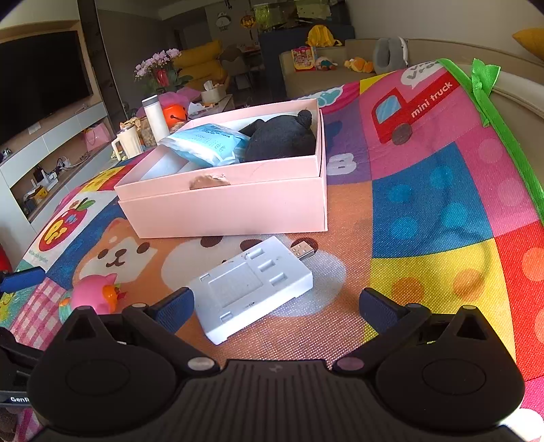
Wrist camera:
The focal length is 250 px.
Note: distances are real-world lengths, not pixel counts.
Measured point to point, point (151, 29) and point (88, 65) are 241 cm apart.
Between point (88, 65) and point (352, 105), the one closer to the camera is point (352, 105).
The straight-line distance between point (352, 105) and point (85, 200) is 51 cm.
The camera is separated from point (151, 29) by 329 cm.
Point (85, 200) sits 39 cm from the camera.
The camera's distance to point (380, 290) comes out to 15 cm.
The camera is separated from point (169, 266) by 21 cm.
